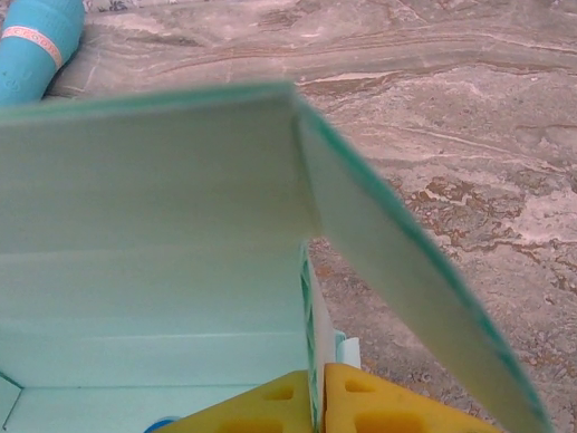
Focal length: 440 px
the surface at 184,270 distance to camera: 0.119 m
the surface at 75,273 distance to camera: 0.125 m
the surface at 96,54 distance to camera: 0.348 m
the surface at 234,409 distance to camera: 0.074 m
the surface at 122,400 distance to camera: 0.199 m
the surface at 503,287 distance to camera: 0.195 m
